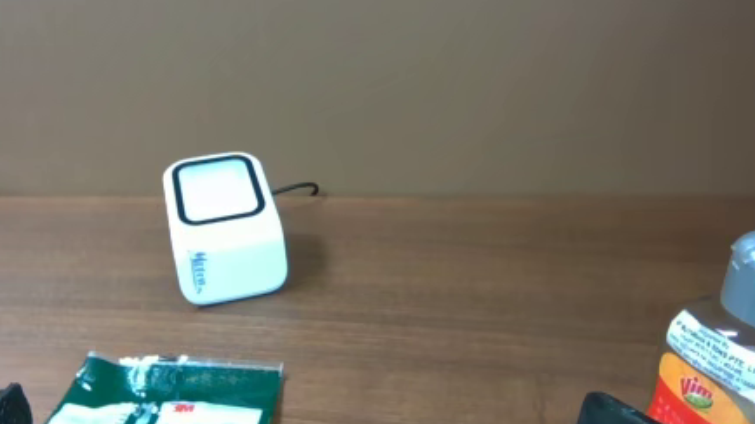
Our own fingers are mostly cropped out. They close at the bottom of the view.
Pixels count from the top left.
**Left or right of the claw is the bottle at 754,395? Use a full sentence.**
Horizontally, the bottle at 754,395 is offset from the gripper to the right.

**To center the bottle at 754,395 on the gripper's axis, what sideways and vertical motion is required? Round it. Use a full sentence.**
To center the bottle at 754,395 on the tool axis, the gripper moves 16 centimeters right and 7 centimeters down.

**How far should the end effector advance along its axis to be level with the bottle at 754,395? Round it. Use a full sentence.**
To be level with the bottle at 754,395, the gripper must still advance 9 centimeters.

